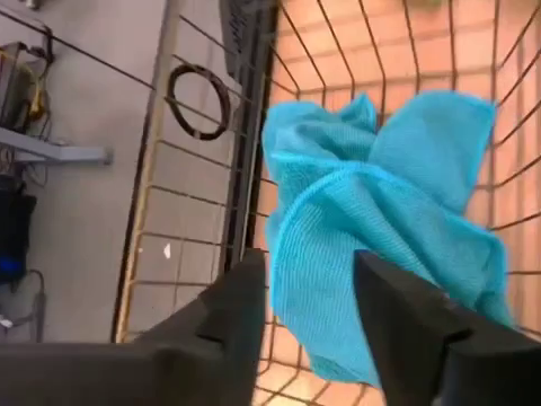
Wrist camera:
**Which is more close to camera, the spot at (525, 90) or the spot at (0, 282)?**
the spot at (525, 90)

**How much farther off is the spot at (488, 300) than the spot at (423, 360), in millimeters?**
approx. 105 millimetres

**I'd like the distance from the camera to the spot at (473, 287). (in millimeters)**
approx. 171 millimetres

